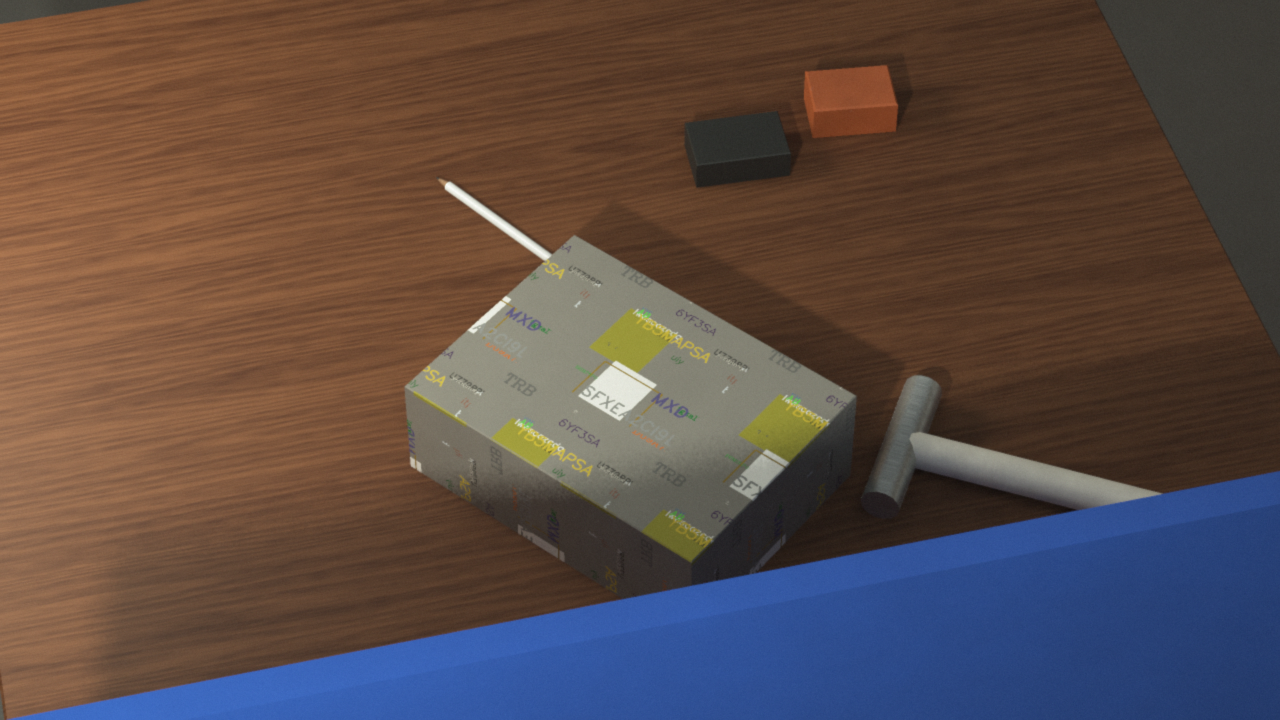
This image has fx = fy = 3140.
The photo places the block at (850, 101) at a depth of 234 cm.
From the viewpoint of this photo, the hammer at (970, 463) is 212 cm away.
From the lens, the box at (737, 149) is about 232 cm away.
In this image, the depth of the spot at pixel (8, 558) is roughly 209 cm.
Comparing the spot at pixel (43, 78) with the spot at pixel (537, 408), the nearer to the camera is the spot at pixel (537, 408).
